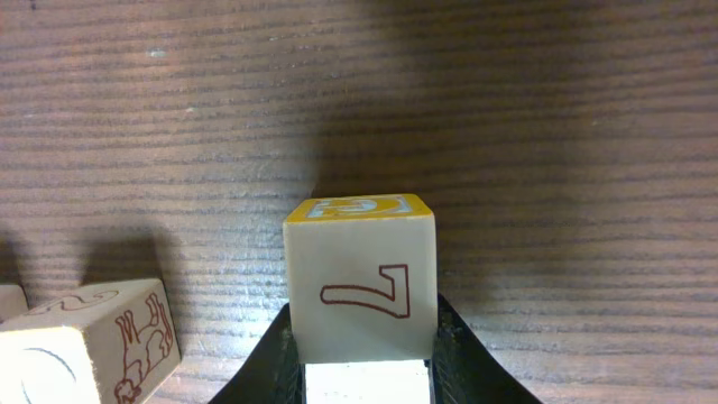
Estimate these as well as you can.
### If a wiper moved leftward across the whole photo, which would it pass later, the pale wooden cube @ (91, 351) or the plain-sided block @ (360, 239)?
A. the pale wooden cube B. the plain-sided block
A

### Should a planner that only sees the right half of the picture be able to grasp the pale wooden cube @ (91, 351)?
A. yes B. no
B

### If paint floods the photo upward from the bottom, does the plain-sided block @ (360, 239) stay clear of it longer than the pale wooden cube @ (91, 351)?
A. yes B. no
A

### If the robot must leave behind whichever item appears nearer the top of the photo, which of the pale wooden cube @ (91, 351) or the plain-sided block @ (360, 239) does it take?
A. the plain-sided block B. the pale wooden cube
B

